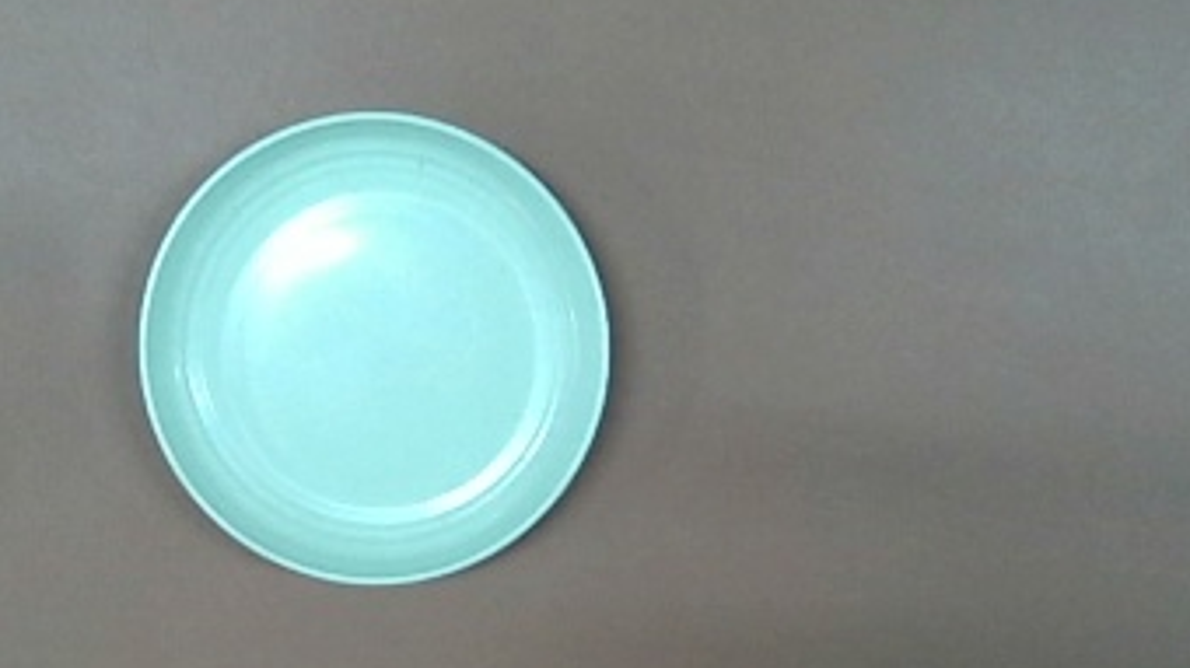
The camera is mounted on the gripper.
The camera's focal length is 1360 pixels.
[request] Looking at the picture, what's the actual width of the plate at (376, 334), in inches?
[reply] Approx. 7.8 in.
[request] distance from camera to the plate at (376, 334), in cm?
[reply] Approx. 58.7 cm.
